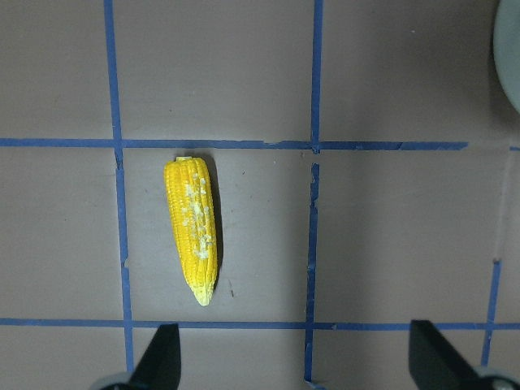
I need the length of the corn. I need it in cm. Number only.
16.5
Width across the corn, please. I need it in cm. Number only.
4.4
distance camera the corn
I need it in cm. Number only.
37.4
